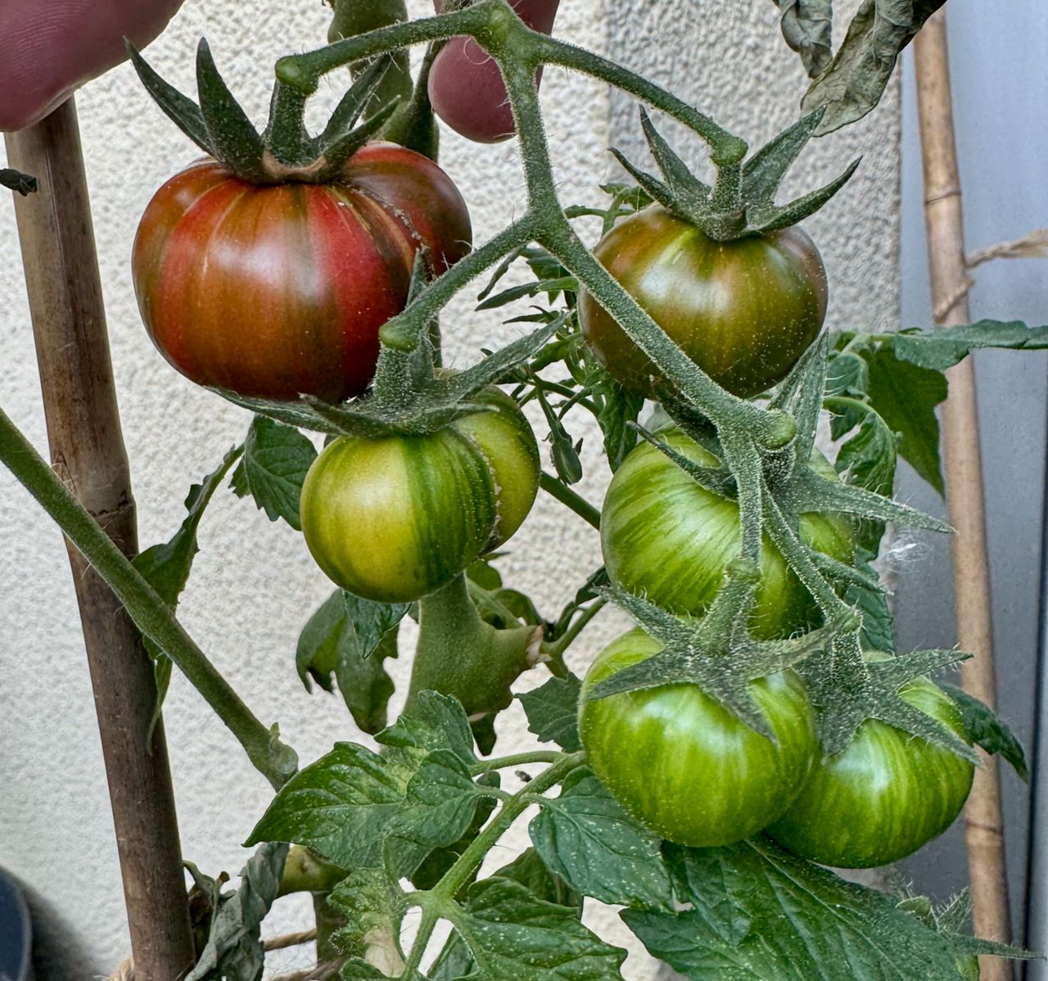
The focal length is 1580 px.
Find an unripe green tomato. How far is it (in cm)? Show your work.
Pixel: (701, 540)
Opposite edges: (605, 500), (815, 601)
Span in the image = sqrt((815 - 605)**2 + (601 - 500)**2) = 233 px
Physical span ~ 3.3 cm
Depth = focal length * physical span / span in the image = 1580 * 3.3 / 233 = 22.4 cm
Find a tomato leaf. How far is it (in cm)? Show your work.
Pixel: (177, 566)
Opposite edges: (150, 732), (236, 446)
Span in the image = sqrt((236 - 150)**2 + (732 - 446)**2) = 299 px
Physical span ~ 5.9 cm
Depth = focal length * physical span / span in the image = 1580 * 5.9 / 299 = 31.2 cm
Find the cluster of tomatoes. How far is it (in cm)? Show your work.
Pixel: (485, 471)
Opposite edges: (202, 163), (938, 829)
Span in the image = sqrt((938 - 202)**2 + (829 - 163)**2) = 993 px
Physical span ~ 14.5 cm
Depth = focal length * physical span / span in the image = 1580 * 14.5 / 993 = 23.1 cm
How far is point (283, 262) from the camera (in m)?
0.228
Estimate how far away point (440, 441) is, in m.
0.231
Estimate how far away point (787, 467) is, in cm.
22.0
